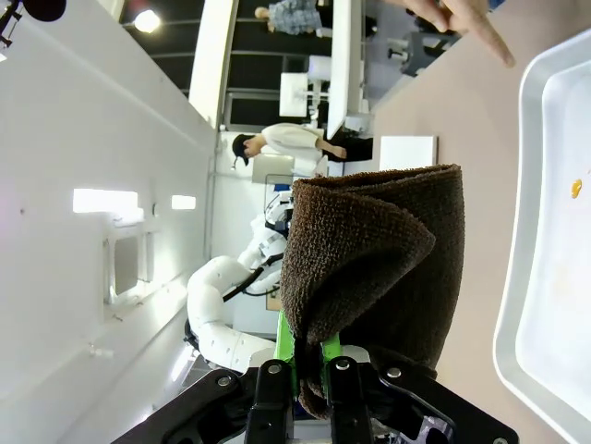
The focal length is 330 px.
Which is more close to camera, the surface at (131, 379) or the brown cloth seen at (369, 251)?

the brown cloth seen at (369, 251)

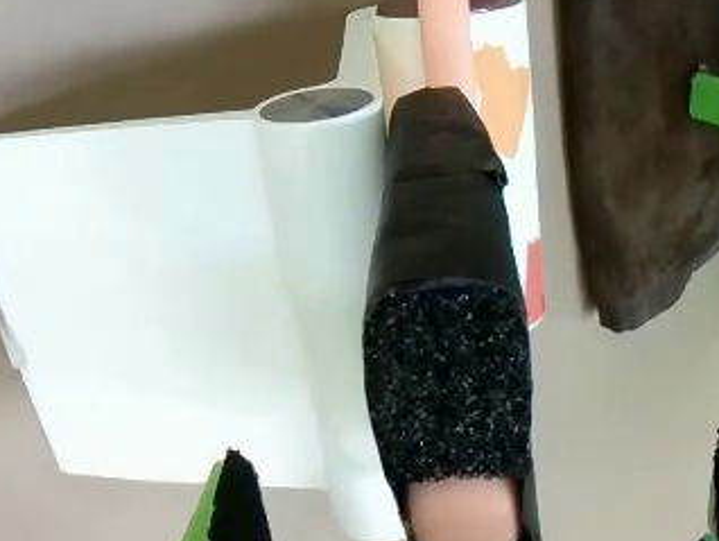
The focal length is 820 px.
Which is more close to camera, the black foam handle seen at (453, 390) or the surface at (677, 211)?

the black foam handle seen at (453, 390)

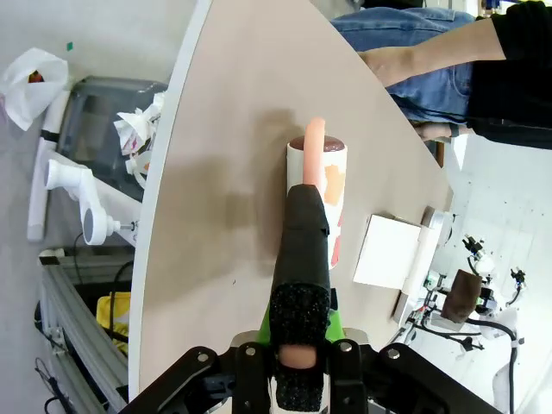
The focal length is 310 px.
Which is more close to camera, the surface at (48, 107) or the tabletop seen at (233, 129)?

the tabletop seen at (233, 129)

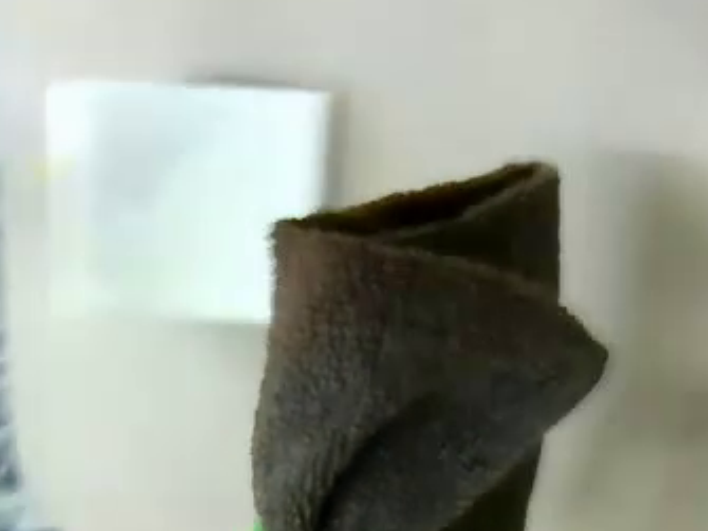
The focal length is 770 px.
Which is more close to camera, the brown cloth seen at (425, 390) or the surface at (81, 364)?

the brown cloth seen at (425, 390)

